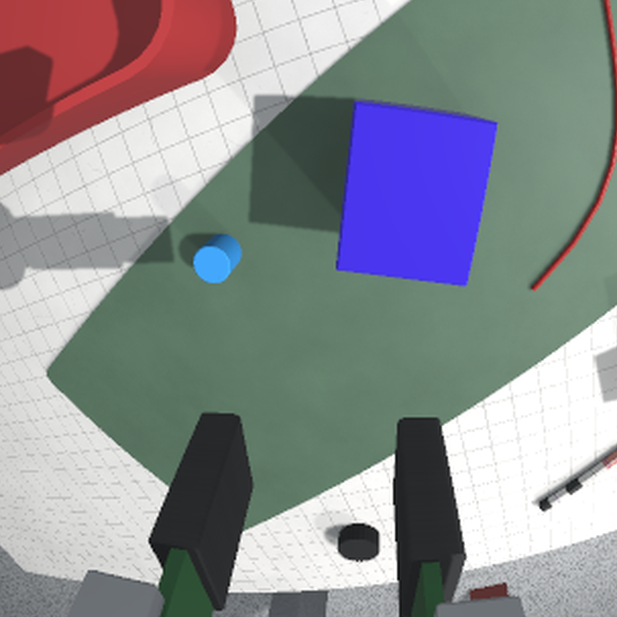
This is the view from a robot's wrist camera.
Compute the depth of the block at x=414, y=192 in camera coordinates. Answer in a sentence. By my estimate, the block at x=414, y=192 is 178 mm from the camera.
closer one? the cylinder at x=216, y=257 / the cap at x=359, y=542
Answer in a sentence. Between the cylinder at x=216, y=257 and the cap at x=359, y=542, the one more in the foreground is the cylinder.
the depth at point x=379, y=607? Tell me briefly. Along the camera's viewing axis, point x=379, y=607 is 1864 mm out.
distance camera the pencil at x=585, y=477
Answer in a sentence. The pencil at x=585, y=477 has a depth from the camera of 320 mm.
